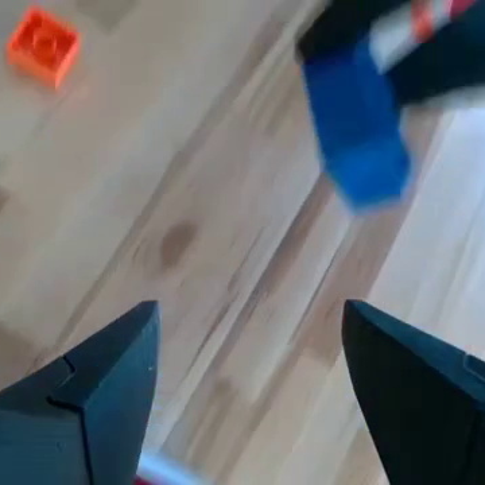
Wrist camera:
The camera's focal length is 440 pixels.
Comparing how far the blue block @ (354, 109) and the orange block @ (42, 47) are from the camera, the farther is the orange block.
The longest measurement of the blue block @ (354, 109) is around 61 millimeters.
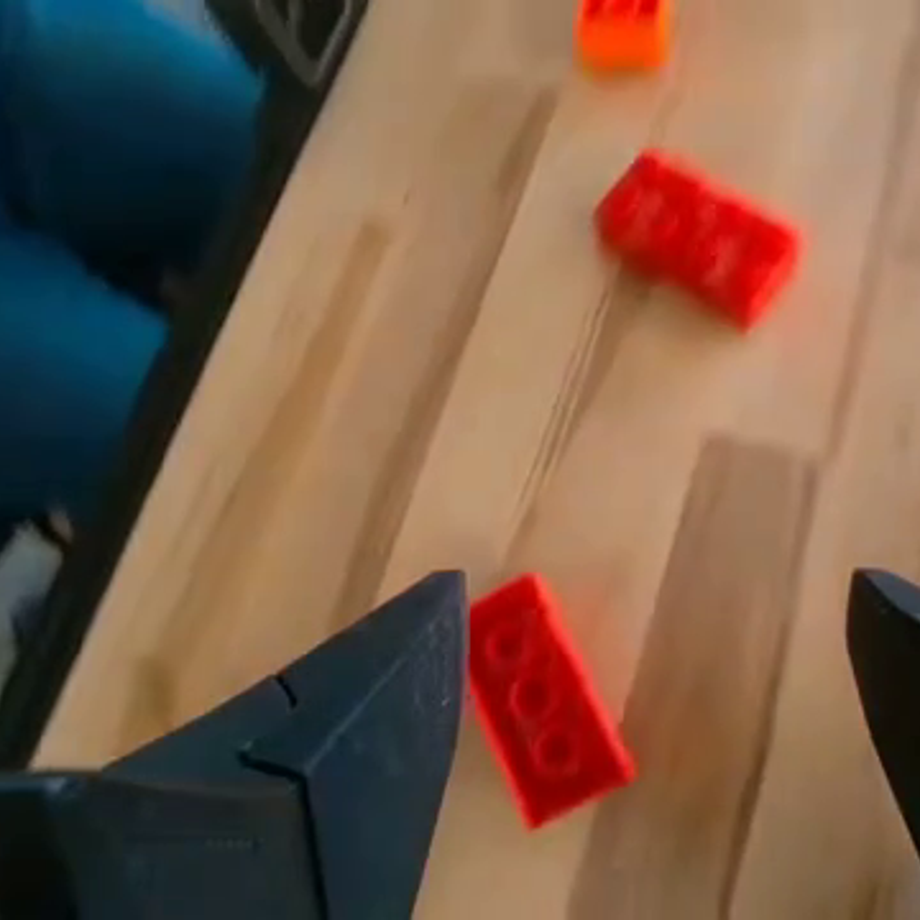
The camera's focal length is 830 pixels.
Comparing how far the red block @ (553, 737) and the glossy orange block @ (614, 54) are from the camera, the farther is the glossy orange block.
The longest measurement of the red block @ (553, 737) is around 62 millimeters.
